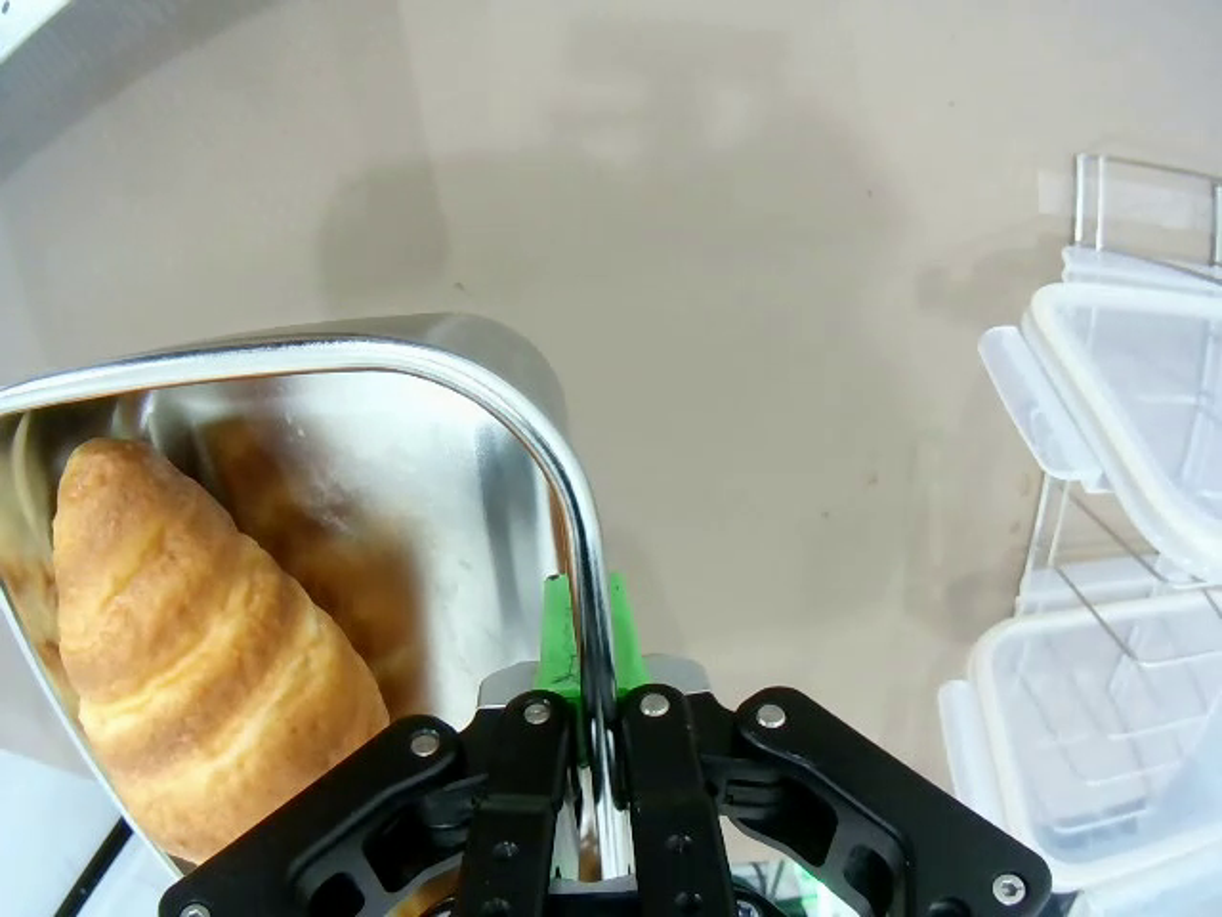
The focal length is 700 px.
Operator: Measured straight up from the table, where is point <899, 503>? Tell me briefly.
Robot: Its height is 0 inches.
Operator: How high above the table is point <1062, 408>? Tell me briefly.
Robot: Its height is 4 inches.
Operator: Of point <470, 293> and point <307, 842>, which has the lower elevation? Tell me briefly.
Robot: It's point <470, 293>.
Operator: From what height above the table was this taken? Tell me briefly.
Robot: It's 11 inches up.
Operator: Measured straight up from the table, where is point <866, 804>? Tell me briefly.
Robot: It's 9 inches up.
